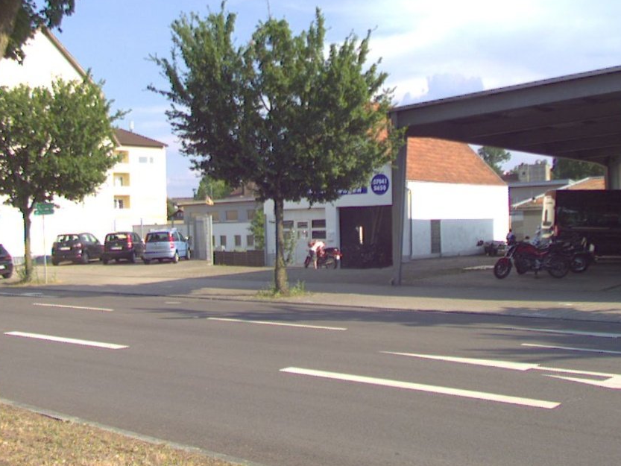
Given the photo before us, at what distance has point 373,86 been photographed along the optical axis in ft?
63.5

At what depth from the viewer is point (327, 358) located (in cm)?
941

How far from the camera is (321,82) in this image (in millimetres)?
17951

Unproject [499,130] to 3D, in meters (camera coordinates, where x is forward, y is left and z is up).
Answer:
(23.33, -5.76, 3.07)

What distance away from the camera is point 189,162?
20215 mm

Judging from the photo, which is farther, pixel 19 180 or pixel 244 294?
pixel 19 180

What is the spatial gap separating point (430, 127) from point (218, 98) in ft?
23.7

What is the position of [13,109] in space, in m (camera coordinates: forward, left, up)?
(25.63, 10.54, 4.23)

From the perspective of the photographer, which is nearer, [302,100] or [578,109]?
[302,100]

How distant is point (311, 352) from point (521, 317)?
5.72 m

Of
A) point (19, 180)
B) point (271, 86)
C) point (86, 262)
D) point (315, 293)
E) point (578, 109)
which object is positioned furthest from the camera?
point (86, 262)

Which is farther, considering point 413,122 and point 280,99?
point 413,122

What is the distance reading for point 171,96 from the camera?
769 inches

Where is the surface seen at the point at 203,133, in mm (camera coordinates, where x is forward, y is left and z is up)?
(20092, 2927, 2639)

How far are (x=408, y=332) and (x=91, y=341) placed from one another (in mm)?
4981

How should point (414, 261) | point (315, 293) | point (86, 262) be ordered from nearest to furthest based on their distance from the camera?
point (315, 293), point (414, 261), point (86, 262)

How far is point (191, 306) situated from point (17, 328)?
514 centimetres

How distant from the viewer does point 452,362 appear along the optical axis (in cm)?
901

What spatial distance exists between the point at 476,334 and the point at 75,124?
57.0 ft

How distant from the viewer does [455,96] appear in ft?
64.3

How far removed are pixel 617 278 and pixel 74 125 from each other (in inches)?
686

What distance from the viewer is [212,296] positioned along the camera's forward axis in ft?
65.9

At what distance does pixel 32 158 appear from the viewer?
24.7m
